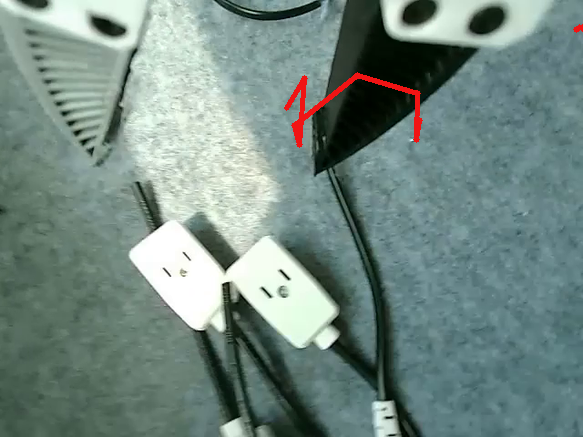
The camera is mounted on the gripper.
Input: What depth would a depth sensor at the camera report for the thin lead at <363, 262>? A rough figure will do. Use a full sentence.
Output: From the viewpoint of this photo, the thin lead at <363, 262> is 21 cm away.
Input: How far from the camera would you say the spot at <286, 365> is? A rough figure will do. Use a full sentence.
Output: The spot at <286, 365> sits 20 cm from the camera.
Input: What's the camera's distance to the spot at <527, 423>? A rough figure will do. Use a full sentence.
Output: As far as I can tell, the spot at <527, 423> is 19 cm from the camera.
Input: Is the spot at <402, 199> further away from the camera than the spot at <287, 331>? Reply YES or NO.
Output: YES
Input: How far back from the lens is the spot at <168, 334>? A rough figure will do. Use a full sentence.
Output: The camera is separated from the spot at <168, 334> by 21 cm.
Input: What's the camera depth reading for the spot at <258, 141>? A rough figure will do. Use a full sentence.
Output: Measured from the camera, the spot at <258, 141> is 24 cm away.
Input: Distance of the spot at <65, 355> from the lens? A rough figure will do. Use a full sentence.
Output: In camera coordinates, the spot at <65, 355> has a depth of 21 cm.
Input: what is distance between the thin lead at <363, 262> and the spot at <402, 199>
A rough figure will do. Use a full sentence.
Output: The estimated distance from the spot at <402, 199> to the thin lead at <363, 262> is 4 cm.
